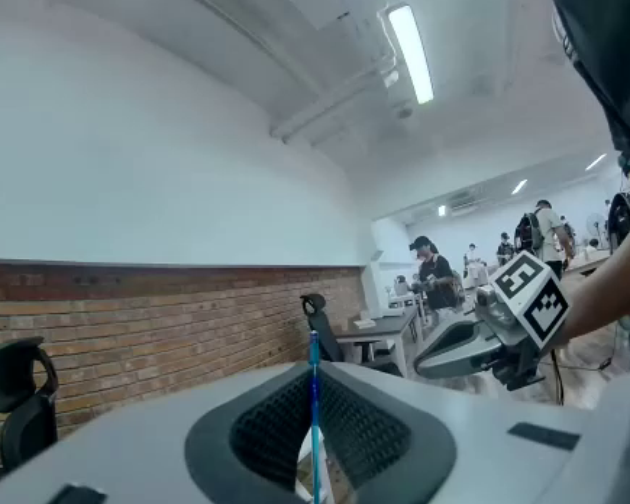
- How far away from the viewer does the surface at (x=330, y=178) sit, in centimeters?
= 296
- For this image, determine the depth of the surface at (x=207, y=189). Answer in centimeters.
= 126
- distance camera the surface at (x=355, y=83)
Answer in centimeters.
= 164
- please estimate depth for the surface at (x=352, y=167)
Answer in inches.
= 134
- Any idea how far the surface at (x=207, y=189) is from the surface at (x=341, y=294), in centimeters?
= 185
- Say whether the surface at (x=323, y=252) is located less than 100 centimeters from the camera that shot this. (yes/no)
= no
